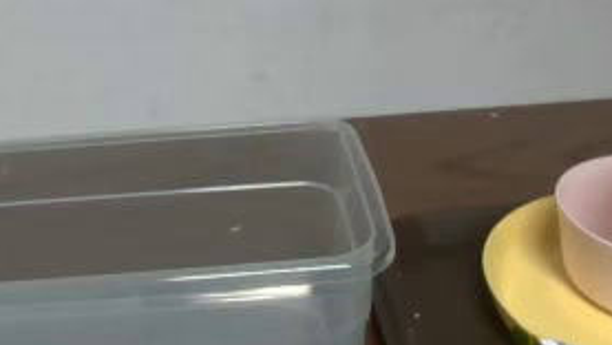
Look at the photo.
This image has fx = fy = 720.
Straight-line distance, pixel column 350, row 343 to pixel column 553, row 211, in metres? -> ~0.210 m
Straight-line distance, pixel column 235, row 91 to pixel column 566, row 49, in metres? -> ~0.273 m
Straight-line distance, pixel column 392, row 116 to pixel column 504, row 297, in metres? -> ~0.276 m
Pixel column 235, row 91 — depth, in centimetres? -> It's roughly 59.3 cm from the lens.
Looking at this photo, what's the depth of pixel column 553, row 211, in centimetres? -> It's about 42.5 cm away.
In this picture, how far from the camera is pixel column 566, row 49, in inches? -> It's roughly 24.2 in from the lens.
